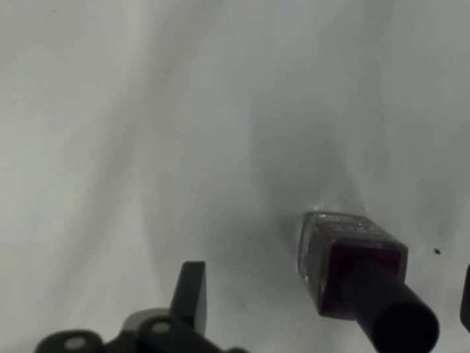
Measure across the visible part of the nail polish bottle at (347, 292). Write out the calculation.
Physical span ≈ 3.1 cm
Opposite edges: (316, 306), (406, 267)
Span in pixels = √((406 − 316)² + (306 − 267)²) = 98 px
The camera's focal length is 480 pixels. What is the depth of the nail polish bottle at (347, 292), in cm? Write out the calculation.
Distance from the camera = focal length × physical span ÷ span in pixels = 480 × 3.1 ÷ 98 = 15.2 cm
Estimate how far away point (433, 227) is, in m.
0.20
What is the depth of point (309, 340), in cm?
20.8
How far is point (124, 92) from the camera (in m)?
0.18
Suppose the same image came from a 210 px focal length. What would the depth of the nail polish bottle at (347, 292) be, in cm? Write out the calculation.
Distance from the camera = focal length × physical span ÷ span in pixels = 210 × 3.1 ÷ 98 = 6.6 cm
